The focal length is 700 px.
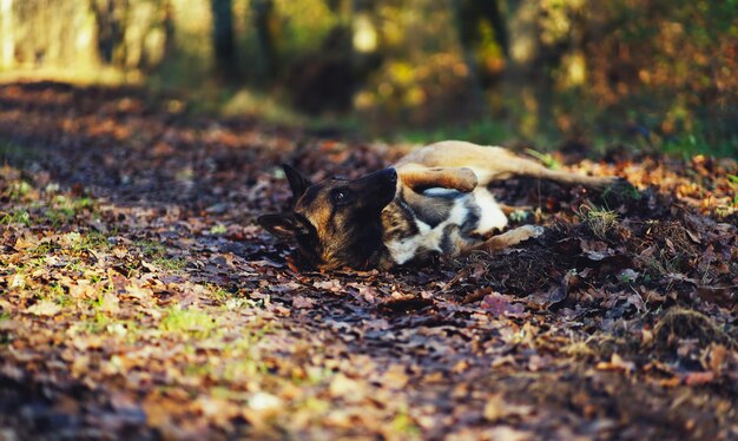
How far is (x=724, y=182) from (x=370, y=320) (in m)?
5.06

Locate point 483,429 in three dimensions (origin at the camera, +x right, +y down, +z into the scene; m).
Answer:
(0.59, 1.08, 3.61)

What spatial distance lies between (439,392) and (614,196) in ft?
14.2

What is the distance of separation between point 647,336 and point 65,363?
3661 mm

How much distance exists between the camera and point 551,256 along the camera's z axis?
6.36 meters

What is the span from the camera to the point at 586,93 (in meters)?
15.5

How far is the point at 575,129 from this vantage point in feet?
46.3

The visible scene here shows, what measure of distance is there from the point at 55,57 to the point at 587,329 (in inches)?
1622

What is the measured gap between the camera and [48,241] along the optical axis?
6.72 m

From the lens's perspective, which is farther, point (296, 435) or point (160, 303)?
point (160, 303)

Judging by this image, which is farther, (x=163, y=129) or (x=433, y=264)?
(x=163, y=129)

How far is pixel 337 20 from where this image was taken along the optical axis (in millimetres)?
26234

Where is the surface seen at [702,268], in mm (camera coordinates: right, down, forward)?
(2703, 388, 5695)

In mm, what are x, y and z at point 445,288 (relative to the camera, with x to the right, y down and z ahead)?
(671, 598, 6188)

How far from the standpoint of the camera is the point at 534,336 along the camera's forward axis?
4.93 m

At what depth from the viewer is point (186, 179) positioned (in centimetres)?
1170

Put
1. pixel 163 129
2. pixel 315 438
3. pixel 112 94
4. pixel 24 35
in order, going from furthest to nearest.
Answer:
pixel 24 35 > pixel 112 94 > pixel 163 129 > pixel 315 438

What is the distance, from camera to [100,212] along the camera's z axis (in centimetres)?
862

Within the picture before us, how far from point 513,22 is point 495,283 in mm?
10088

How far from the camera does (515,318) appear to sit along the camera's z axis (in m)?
5.34

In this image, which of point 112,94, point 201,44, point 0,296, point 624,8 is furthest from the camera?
point 201,44

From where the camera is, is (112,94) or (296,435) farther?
(112,94)

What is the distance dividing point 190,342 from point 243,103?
17.1 metres
